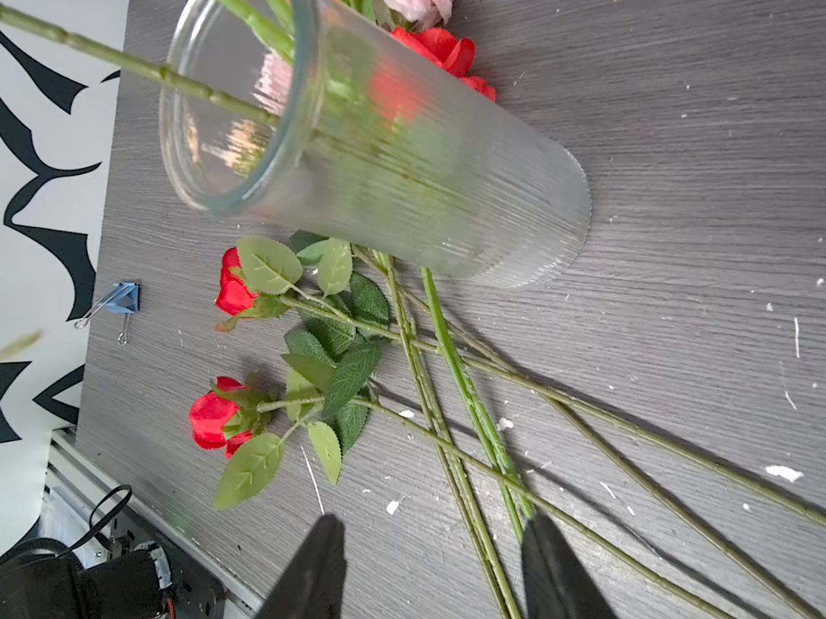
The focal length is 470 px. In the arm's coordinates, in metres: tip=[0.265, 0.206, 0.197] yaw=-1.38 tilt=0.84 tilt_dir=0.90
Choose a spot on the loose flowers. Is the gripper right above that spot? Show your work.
Loose flowers: at (332, 355)
Where the gripper would land: (640, 412)
Error right in the picture ≈ -0.213 m
Error up in the picture ≈ 0.026 m
Picture right, in the arm's axes = (cos(yaw), sin(yaw)) = (cos(-1.38), sin(-1.38)) = (0.190, -0.982)
Picture up, in the arm's axes = (-sin(yaw), cos(yaw)) = (0.982, 0.190)
Move = error right × picture right + error up × picture up = -0.213 × (0.190, -0.982) + 0.026 × (0.982, 0.190) = (-0.015, 0.214) m
Target = tip + move = (0.265, 0.206) + (-0.015, 0.214) = (0.250, 0.420) m
Length of the move = √((-0.015)² + 0.214²) = 0.215 m
Lined up (within 0.02 m)? 0.215 ≥ 0.02, so no
